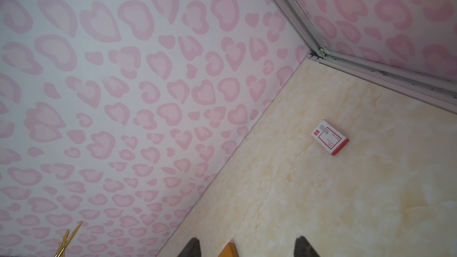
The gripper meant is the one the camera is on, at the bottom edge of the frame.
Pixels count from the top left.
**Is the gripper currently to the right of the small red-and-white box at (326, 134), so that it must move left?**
No

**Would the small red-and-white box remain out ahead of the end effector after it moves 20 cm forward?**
Yes

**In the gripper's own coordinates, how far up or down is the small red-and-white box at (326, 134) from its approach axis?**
4.6 cm down

